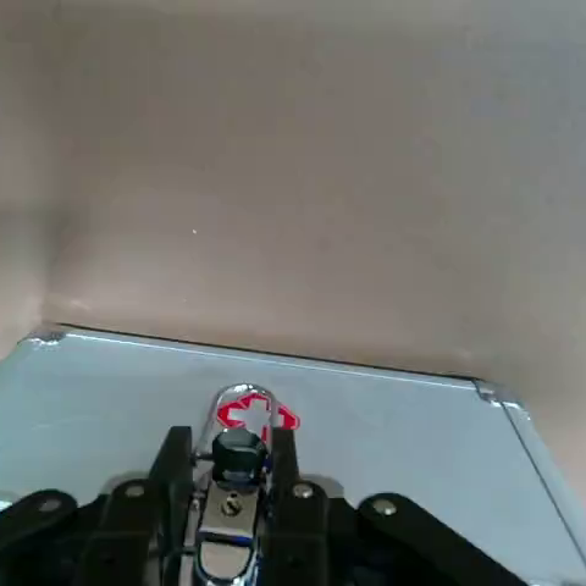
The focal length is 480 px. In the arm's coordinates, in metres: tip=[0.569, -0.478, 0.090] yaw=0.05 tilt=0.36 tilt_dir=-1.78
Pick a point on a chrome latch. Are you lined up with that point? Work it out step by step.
Chrome latch: at (225, 545)
Going straight down, the gripper lands at: (233, 453)
Gap right in the picture ≈ 0.003 m
Gap up in the picture ≈ -0.001 m
Picture right, in the arm's axes = (cos(yaw), sin(yaw)) = (cos(0.05), sin(0.05)) = (0.999, 0.050)
Picture up, in the arm's axes = (-sin(yaw), cos(yaw)) = (-0.050, 0.999)
Move = gap right × picture right + gap up × picture up = 0.003 × (0.999, 0.050) + (-0.001) × (-0.050, 0.999) = (0.003, -0.001) m
New position = tip + move = (0.569, -0.478) + (0.003, -0.001) = (0.572, -0.479) m
Length of the move = √(0.003² + (-0.001)²) = 0.003 m
Lined up (within 0.02 m)? 0.003 < 0.02, so yes
